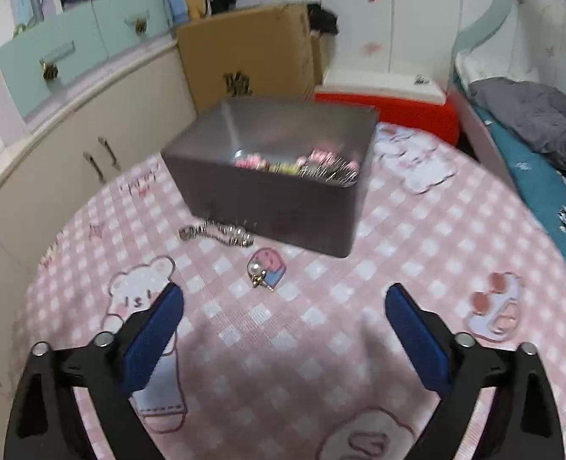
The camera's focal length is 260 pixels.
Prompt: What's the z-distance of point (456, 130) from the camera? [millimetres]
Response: Looks like 1052 millimetres.

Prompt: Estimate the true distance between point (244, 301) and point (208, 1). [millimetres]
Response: approx 1296 millimetres

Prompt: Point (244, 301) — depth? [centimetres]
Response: Roughly 16.9 centimetres.

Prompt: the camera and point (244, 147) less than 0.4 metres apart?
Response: Yes.

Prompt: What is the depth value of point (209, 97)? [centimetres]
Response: About 90.2 centimetres from the camera.

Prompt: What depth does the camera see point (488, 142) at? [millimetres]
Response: Maybe 765 millimetres.

